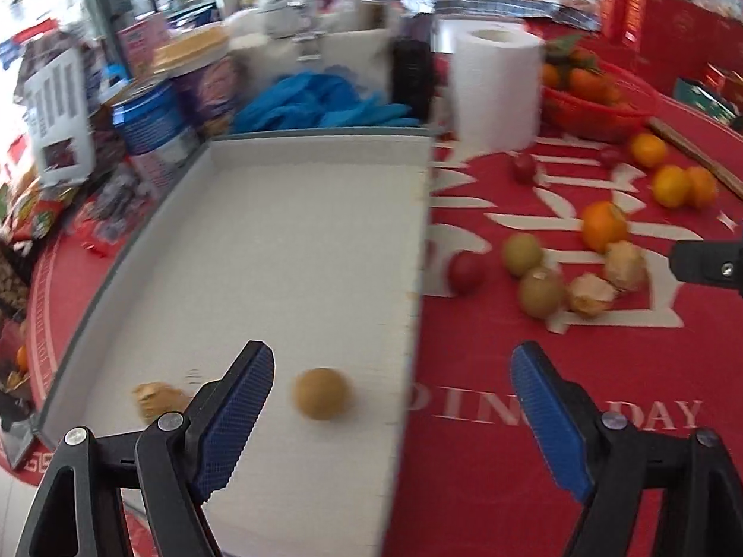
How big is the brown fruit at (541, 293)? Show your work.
Real size ≈ 2.8 cm
Edge pixels: (541, 266), (541, 319)
Size in the image = 319 − 266 = 53 px
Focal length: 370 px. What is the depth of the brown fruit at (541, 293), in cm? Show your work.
Distance = focal length × real size ÷ size in the image = 370 × 2.8 ÷ 53 = 19.5 cm
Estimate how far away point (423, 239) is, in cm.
20.2
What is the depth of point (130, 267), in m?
0.218
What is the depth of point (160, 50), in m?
0.241
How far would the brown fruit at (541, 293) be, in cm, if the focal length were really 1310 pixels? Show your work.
Distance = focal length × real size ÷ size in the image = 1310 × 2.8 ÷ 53 = 69.2 cm
